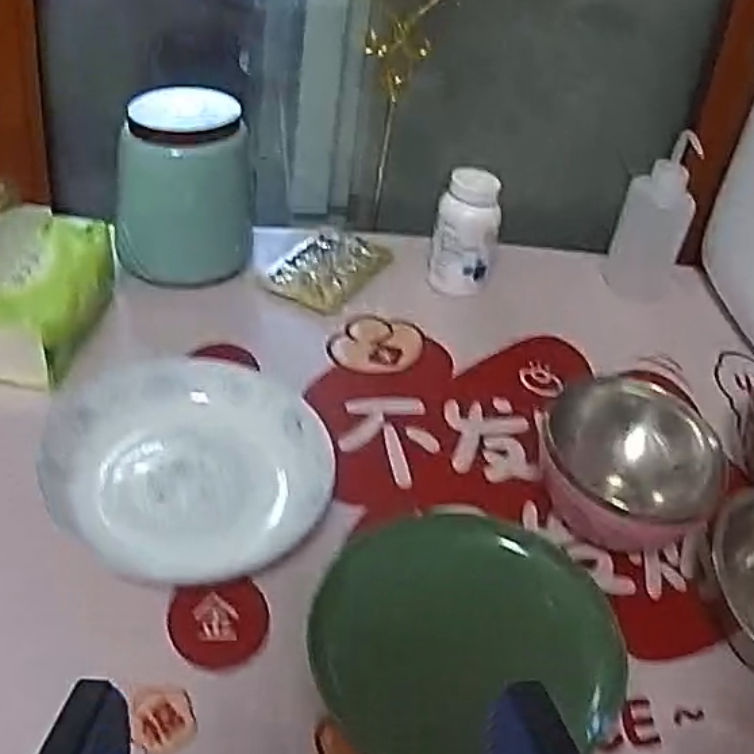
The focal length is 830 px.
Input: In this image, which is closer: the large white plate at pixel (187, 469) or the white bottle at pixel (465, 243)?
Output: large white plate
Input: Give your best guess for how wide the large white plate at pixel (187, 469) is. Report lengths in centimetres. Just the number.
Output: 17.6
